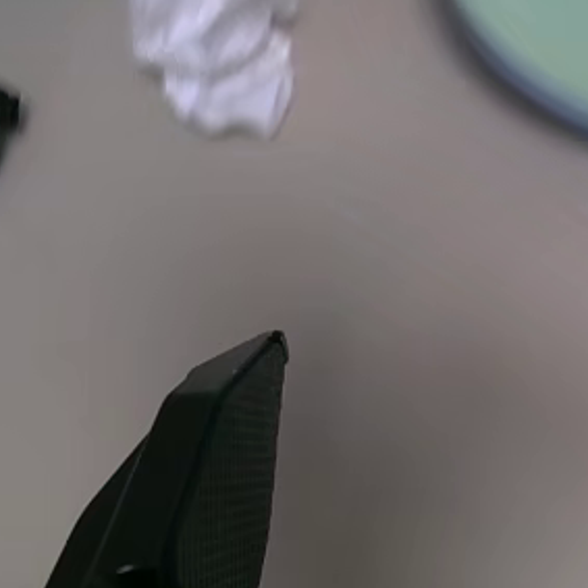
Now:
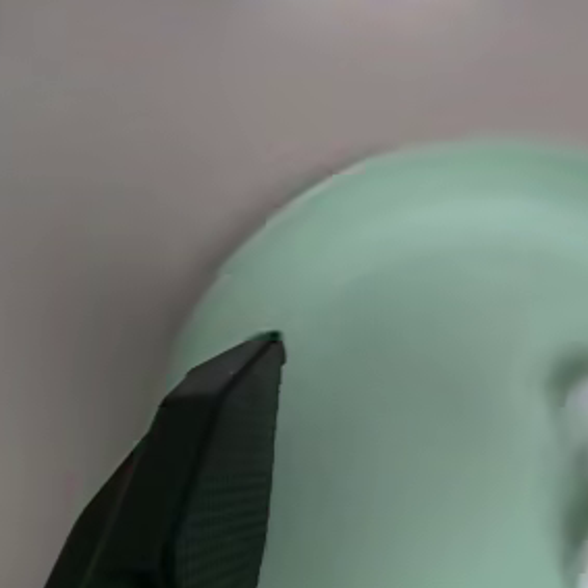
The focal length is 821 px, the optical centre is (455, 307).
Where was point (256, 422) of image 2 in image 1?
on the gripper
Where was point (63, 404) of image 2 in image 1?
[405, 9]
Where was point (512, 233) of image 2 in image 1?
out of view
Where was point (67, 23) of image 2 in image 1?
out of view
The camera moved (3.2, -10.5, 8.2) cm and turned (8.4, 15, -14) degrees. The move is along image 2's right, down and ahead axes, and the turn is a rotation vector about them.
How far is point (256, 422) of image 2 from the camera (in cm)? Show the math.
In image 1: it moves with the camera, so can't triangulate
Depth by eye ≈ 11.3 cm
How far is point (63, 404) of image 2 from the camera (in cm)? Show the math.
In image 1: (405, 9)
Lens distortion: small
Without the rotation = (405, 9) rotated by (-8.4, -15, 14) degrees = (250, 100)
Parallax in y = 100 − 404 = -304 px
Pixels from centre = 100 − 307 = -207 px
Depth = (focal length × move down − pixels from centre × move ahead) / parallax = (821 × (-10.5) − (-207) × 8.2) / (-304) = (-8620.5 − (-1697.4)) / (-304) = -6923.1 / (-304) = 22.8 cm
